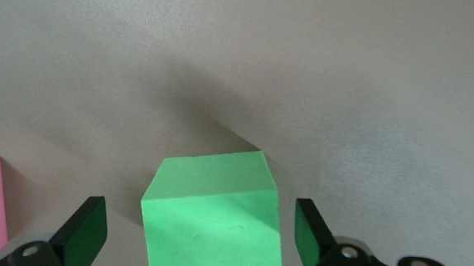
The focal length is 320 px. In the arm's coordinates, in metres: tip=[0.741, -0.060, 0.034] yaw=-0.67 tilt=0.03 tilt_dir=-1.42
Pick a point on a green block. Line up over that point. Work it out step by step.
Green block: at (210, 206)
Spot straight below the gripper: (200, 216)
Offset right in the picture ≈ 0.005 m
Offset up in the picture ≈ 0.014 m
Picture right, in the arm's axes = (cos(yaw), sin(yaw)) = (cos(-0.67), sin(-0.67)) = (0.784, -0.621)
Picture up, in the arm's axes = (-sin(yaw), cos(yaw)) = (0.621, 0.784)
Move = offset right · picture right + offset up · picture up = 0.005 · (0.784, -0.621) + 0.014 · (0.621, 0.784) = (0.013, 0.008) m
New position = tip + move = (0.741, -0.060) + (0.013, 0.008) = (0.754, -0.052) m
Distance to move = √(0.013² + 0.008²) = 0.015 m
Already lined up (within 0.02 m)? 0.015 < 0.02, so yes
